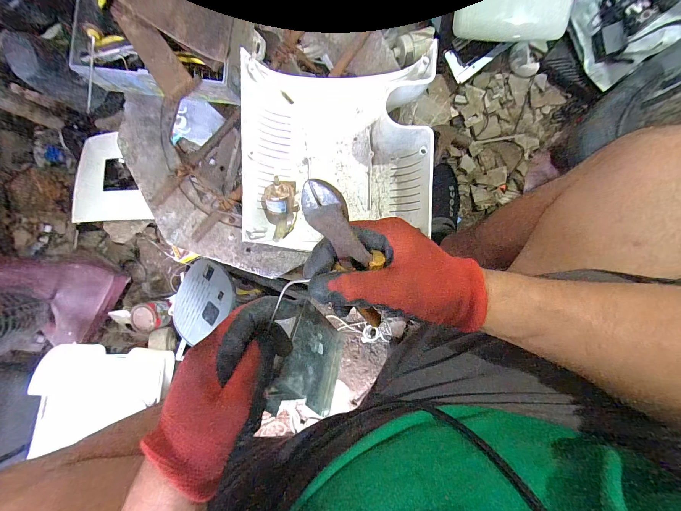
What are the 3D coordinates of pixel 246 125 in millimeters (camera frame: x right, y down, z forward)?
(-106, -146, 325)

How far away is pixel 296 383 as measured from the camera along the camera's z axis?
0.30m

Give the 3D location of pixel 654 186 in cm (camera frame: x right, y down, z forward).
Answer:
(25.8, -5.6, 23.8)

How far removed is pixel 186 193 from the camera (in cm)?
41.4

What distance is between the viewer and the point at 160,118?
415 mm

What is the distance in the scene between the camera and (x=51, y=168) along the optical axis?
2.831ft

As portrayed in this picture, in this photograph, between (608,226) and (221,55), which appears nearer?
(608,226)

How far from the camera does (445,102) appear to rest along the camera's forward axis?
0.69 metres

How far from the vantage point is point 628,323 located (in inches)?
8.03

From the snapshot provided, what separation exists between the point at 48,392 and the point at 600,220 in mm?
1048

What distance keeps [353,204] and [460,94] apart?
536 millimetres

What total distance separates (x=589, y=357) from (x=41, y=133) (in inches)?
50.25

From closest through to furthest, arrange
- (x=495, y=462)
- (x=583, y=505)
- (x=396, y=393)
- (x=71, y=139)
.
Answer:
(x=583, y=505)
(x=495, y=462)
(x=396, y=393)
(x=71, y=139)

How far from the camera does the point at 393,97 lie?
31.4 centimetres

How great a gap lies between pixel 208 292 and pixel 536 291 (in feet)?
1.95

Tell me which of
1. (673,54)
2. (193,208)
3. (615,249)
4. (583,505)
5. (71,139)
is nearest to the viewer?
(583,505)

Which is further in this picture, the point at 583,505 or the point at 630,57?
the point at 630,57

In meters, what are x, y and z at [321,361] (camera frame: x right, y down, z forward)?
(-0.022, 0.125, 0.341)

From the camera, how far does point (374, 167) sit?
37.5cm

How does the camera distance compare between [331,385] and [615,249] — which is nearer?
[615,249]

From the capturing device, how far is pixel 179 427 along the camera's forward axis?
0.640 feet

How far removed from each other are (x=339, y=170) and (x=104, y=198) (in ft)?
2.41

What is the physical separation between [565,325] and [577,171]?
198 millimetres
